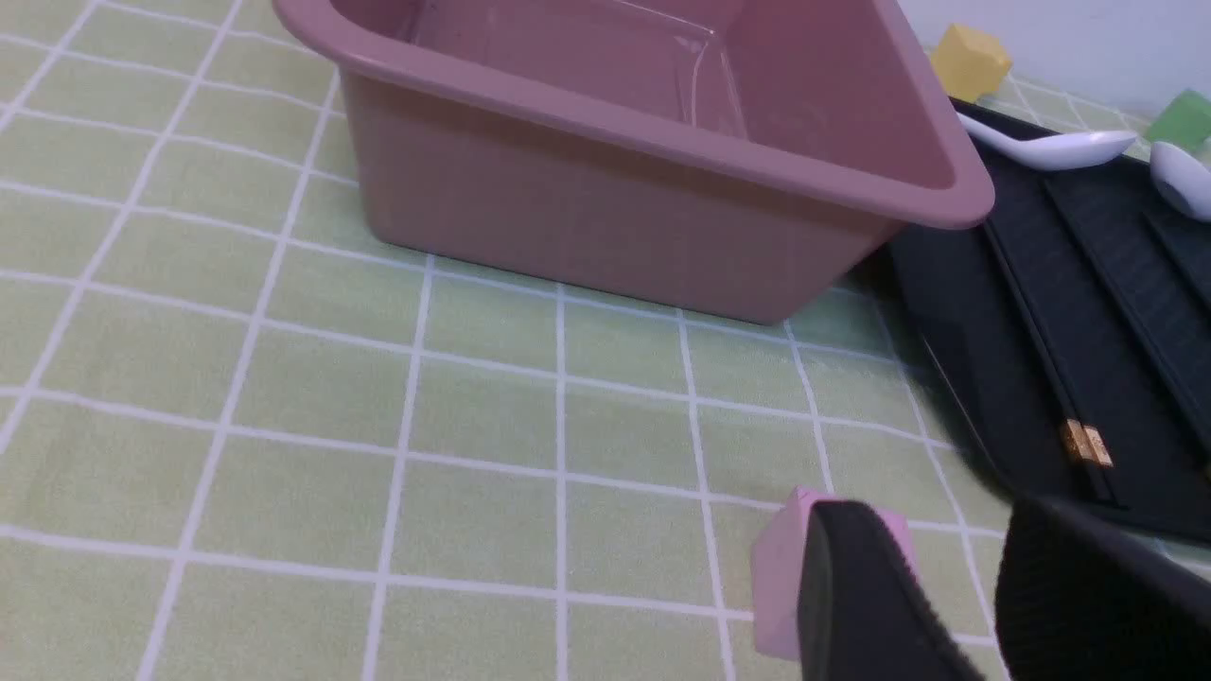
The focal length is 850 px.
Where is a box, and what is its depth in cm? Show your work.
Position in the image: (605, 208)
Edges: (358, 162), (981, 162)
Apparent span = 981 − 358 = 623 px
Actual span ≈ 20.7 cm
Distance from the camera = focal length × actual span / apparent span = 850 × 20.7 / 623 = 28.2 cm
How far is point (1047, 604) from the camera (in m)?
0.10
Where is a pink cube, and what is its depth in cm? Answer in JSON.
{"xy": [781, 576], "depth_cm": 24.2}
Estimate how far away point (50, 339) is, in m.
0.24
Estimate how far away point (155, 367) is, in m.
0.24
